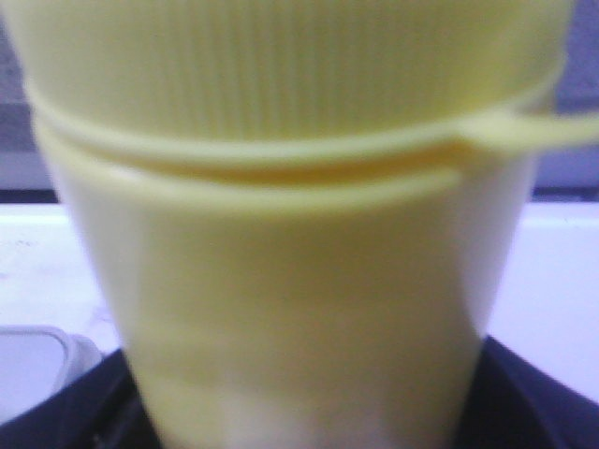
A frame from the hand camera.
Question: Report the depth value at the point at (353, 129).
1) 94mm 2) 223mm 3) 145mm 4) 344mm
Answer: 3

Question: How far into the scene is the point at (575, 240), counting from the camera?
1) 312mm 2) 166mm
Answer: 1

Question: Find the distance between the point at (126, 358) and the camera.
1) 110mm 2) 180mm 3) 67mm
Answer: 3

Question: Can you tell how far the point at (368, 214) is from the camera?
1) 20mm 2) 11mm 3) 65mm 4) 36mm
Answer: 3

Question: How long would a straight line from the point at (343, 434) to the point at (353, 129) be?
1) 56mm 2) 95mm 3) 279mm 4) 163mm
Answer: 2

